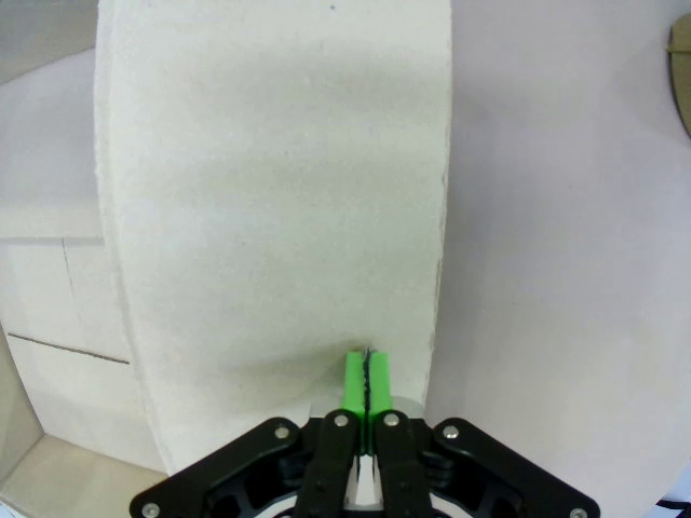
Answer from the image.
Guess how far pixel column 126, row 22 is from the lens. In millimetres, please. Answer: roughly 110 mm
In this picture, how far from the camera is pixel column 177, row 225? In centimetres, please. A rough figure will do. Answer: roughly 14 cm
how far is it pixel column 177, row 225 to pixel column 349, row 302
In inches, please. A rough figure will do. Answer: roughly 3 in
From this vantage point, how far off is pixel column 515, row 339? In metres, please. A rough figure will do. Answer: roughly 0.21 m
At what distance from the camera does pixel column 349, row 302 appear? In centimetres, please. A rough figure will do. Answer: roughly 14 cm
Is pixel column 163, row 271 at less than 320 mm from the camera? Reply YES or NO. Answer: YES
